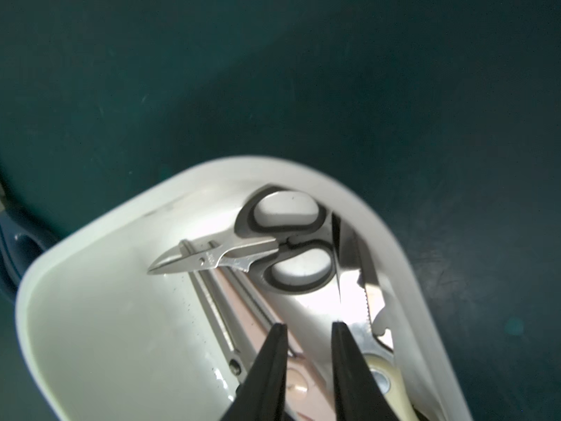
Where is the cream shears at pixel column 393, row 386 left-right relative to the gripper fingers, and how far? 4.4 centimetres to the right
